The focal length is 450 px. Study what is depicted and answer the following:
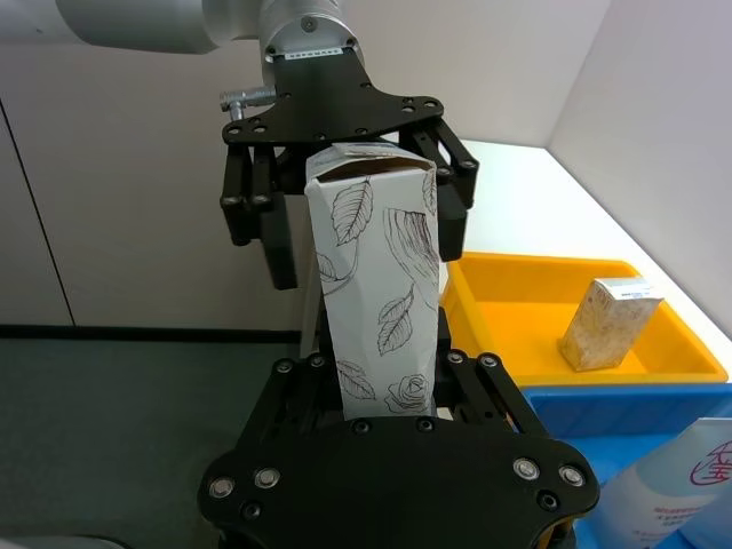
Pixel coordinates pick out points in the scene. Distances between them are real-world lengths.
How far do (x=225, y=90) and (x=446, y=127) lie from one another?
0.770 metres

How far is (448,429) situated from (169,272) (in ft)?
3.619

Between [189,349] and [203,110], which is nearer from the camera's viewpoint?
[203,110]

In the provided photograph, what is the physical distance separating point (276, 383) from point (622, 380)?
1.185 feet

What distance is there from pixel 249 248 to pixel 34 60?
20.65 inches

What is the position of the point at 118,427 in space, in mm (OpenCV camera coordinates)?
(-585, 363, 1044)

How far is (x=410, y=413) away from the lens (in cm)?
14.5

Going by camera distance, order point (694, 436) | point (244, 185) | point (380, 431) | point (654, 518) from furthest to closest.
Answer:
point (654, 518), point (694, 436), point (244, 185), point (380, 431)

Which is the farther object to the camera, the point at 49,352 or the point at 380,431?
the point at 49,352

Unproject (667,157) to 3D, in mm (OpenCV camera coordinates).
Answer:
(457, -177, 679)

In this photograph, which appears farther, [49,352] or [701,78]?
[49,352]

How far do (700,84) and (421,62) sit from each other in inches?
17.97

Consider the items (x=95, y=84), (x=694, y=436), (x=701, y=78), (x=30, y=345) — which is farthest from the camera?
(x=30, y=345)

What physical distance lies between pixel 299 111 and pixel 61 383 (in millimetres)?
1240

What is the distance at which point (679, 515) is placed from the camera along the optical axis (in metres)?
0.274

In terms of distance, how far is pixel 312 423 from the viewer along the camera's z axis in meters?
0.141

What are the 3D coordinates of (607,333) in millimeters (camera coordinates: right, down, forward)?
(244, 62, 454)

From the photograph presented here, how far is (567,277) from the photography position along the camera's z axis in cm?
53.7

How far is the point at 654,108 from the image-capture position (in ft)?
2.310

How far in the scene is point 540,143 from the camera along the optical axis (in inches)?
39.67

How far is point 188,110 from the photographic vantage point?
839mm

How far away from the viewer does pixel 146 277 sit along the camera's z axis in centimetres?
110.0

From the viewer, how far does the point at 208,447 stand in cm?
103.2
